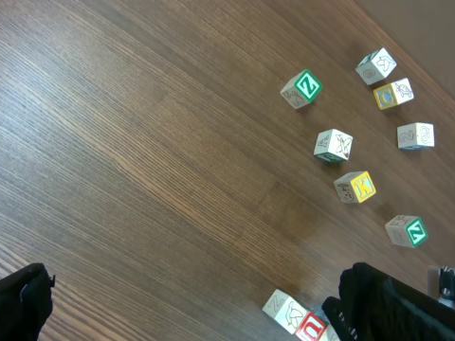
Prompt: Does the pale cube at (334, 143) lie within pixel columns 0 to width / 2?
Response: no

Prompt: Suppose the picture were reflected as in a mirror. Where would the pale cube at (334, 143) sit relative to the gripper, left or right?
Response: left

